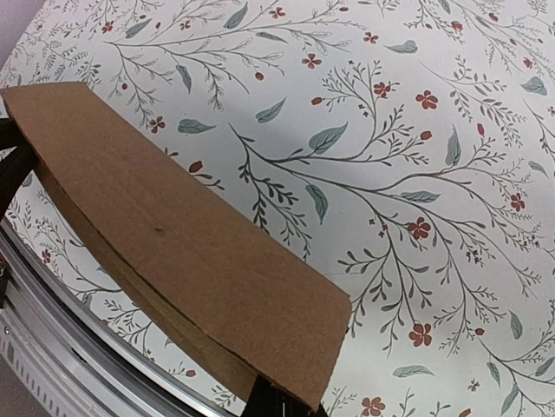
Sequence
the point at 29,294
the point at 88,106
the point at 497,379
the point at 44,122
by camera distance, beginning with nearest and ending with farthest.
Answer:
the point at 44,122
the point at 88,106
the point at 497,379
the point at 29,294

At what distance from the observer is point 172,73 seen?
22.6cm

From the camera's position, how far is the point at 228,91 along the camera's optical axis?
21.5 centimetres

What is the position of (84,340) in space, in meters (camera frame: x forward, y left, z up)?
(0.212, 0.178, -0.122)

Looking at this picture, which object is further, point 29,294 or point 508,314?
point 29,294

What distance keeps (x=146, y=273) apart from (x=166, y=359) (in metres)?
0.171

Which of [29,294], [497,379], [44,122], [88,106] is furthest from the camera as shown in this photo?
[29,294]

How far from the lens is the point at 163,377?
0.669 ft

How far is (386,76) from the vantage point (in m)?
0.199

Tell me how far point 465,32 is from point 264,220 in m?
0.238

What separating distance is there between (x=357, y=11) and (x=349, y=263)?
206 mm

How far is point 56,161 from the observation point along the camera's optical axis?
0.265 ft

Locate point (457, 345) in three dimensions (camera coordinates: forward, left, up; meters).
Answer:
(0.169, -0.127, -0.099)

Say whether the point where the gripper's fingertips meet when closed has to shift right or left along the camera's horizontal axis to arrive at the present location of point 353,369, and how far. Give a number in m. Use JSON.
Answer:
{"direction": "right", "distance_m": 0.050}

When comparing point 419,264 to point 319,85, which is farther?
point 319,85

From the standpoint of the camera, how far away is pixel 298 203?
0.197m

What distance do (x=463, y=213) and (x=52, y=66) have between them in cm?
44.9

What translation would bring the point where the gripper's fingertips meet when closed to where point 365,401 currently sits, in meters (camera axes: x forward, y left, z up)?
(0.080, -0.060, -0.086)

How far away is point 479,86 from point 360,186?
0.449 feet

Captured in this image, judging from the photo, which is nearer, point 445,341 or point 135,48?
point 445,341

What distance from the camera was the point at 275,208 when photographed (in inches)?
7.83

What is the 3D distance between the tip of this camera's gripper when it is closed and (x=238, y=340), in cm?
3.4

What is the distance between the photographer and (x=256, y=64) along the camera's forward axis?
0.706ft

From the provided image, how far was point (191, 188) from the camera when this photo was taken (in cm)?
10.2

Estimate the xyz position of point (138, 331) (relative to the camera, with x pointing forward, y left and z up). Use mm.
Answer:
(202, 111, -99)

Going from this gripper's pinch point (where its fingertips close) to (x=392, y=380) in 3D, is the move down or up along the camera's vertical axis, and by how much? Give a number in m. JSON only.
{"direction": "down", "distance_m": 0.069}
